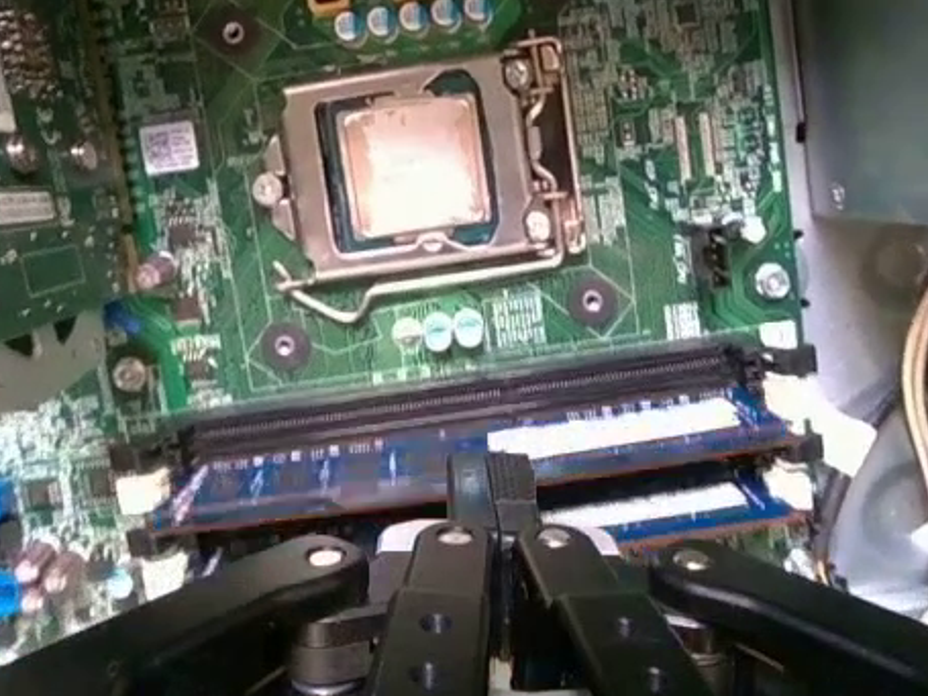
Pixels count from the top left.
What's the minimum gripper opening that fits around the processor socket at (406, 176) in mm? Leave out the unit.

51

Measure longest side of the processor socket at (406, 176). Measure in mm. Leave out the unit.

73

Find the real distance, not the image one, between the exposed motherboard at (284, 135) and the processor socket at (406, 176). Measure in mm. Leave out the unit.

30

